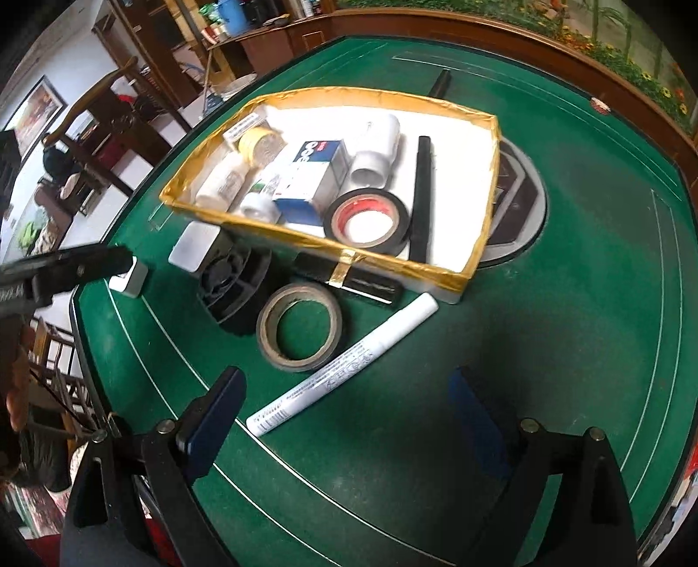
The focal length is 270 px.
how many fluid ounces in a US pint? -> 16 fluid ounces
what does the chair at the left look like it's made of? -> It looks like it's made of dark wood.
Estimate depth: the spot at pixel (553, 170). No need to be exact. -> Estimated at 19 centimeters.
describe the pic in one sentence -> A gripper's two dark fingers reach over a green table holding a white marker, a roll of tape and a shallow gold-edged box of bottles, tape and other small items.
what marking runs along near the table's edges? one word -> Lines
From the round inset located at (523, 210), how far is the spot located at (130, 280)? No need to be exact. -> Best guess: 38 centimeters.
